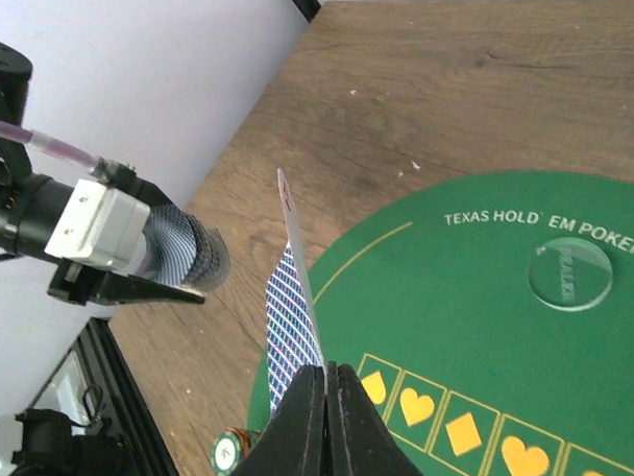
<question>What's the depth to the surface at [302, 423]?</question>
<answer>6.6 centimeters</answer>
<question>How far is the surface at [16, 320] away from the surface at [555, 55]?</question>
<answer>88.8 centimeters</answer>
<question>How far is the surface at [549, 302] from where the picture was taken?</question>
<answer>32.7 centimeters</answer>
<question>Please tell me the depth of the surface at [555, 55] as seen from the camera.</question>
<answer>41.8 centimeters</answer>
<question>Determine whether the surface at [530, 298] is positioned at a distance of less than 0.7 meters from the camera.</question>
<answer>yep</answer>
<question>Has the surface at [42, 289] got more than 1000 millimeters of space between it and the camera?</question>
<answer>nope</answer>
